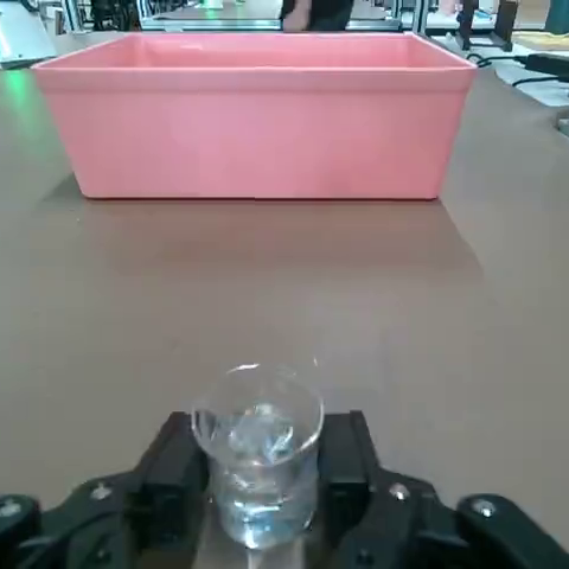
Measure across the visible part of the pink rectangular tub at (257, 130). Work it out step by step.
Physical span ~ 30.1 cm
Edge pixels: (52, 115), (460, 116)
Apparent span = sqrt((460 - 52)**2 + (116 - 115)**2) = 408 px
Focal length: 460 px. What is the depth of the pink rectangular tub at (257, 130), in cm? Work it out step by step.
Depth = focal length * physical span / apparent span = 460 * 30.1 / 408 = 33.9 cm
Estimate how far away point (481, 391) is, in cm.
20.8
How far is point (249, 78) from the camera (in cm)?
31.9
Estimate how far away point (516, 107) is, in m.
0.67
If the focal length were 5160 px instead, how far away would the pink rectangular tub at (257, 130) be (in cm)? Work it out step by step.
Depth = focal length * physical span / apparent span = 5160 * 30.1 / 408 = 380.7 cm
